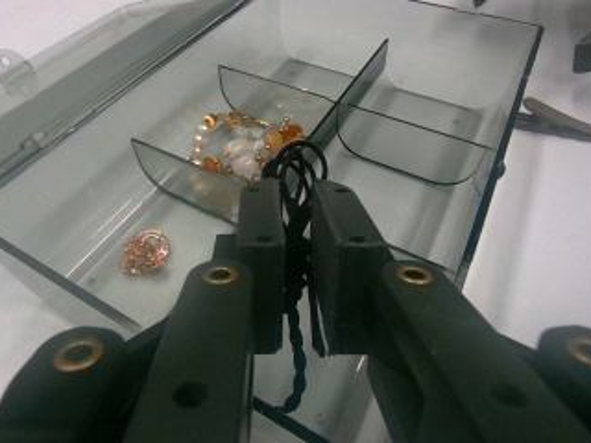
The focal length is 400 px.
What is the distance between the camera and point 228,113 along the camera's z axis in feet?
0.617

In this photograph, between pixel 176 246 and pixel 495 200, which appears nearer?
pixel 176 246

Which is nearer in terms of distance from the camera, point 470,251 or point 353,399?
point 470,251

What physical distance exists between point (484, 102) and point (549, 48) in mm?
92

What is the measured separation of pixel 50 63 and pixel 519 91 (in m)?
0.246

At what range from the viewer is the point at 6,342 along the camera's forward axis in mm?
124

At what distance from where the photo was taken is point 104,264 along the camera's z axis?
5.57 inches

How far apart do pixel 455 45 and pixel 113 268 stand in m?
0.175

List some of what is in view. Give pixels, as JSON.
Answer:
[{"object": "beaded bracelet", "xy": [241, 148]}, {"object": "black hair tie", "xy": [300, 170]}]

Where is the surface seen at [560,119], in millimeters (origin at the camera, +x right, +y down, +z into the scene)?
(124, -48, 196)

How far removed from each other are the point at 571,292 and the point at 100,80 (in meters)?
0.243

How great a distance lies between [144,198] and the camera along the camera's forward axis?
16.1cm

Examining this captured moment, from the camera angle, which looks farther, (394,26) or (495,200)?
(394,26)

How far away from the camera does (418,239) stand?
155 millimetres

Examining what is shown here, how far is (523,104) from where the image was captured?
197 mm

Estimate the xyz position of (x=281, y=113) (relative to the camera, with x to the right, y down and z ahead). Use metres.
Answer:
(-0.007, -0.050, 0.186)

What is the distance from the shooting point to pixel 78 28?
0.259 meters

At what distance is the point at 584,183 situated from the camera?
17.8 centimetres
